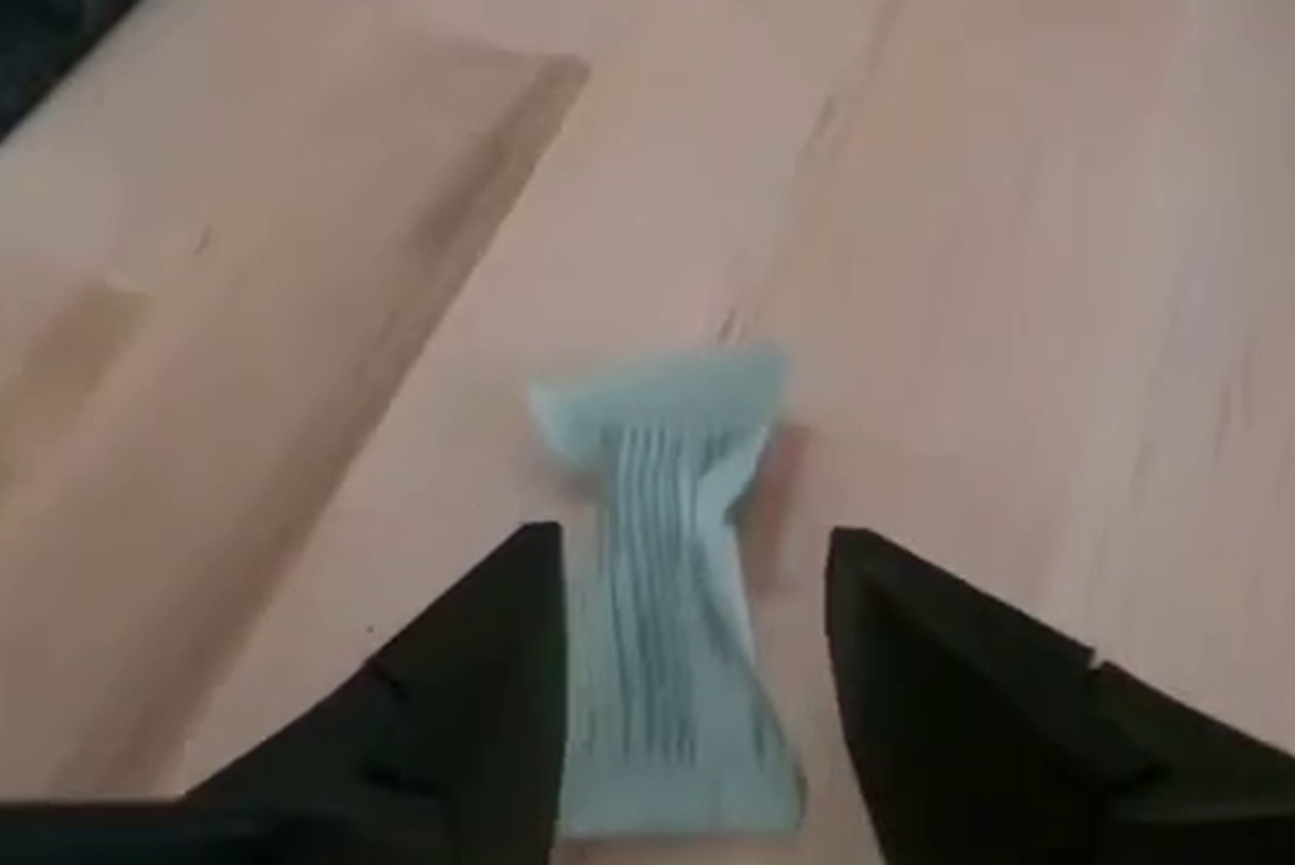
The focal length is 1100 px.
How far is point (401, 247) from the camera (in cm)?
18.6
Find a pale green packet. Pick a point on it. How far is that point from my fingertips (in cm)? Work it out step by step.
Where the fingertips would meet: pixel (713, 565), depth ≈ 10.9 cm
Pale green packet: pixel (681, 765), depth ≈ 12.7 cm
Forward = object depth - fingertip depth = 12.7 - 10.9 = 1.8 cm
Right of the fingertips ≈ -0.2 cm
Down from the fingertips ≈ 2.7 cm
Distance = √(forward² + right² + down²) = √(1.8² + (-0.2)² + 2.7²) = 3.3 cm
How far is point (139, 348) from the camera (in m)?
0.180
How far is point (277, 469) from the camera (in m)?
0.164
